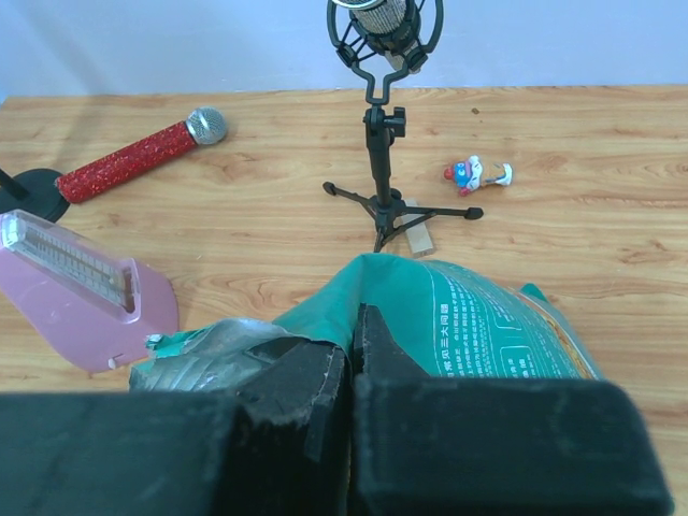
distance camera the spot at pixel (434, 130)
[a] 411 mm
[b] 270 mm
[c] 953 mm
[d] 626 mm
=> [d] 626 mm
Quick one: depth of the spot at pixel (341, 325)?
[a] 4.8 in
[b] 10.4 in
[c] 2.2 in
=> [a] 4.8 in
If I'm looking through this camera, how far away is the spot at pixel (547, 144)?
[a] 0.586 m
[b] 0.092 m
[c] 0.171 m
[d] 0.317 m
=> [a] 0.586 m
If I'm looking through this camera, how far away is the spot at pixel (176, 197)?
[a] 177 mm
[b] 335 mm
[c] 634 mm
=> [c] 634 mm
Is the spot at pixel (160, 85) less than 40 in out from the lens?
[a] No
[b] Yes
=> [b] Yes
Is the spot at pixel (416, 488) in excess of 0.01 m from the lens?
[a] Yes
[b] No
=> [a] Yes
